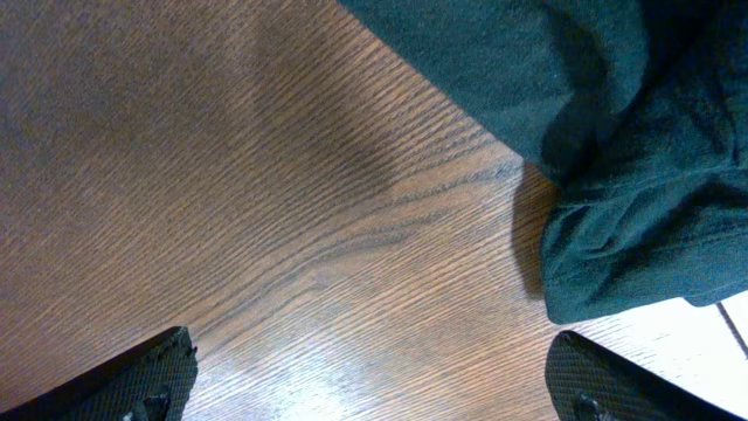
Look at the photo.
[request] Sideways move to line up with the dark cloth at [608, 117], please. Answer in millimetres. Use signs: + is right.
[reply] 74
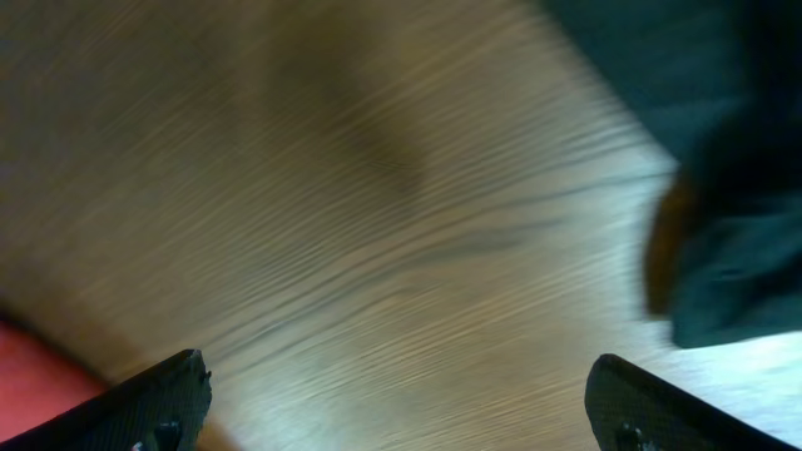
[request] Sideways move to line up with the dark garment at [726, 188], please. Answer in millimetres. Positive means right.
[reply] 108
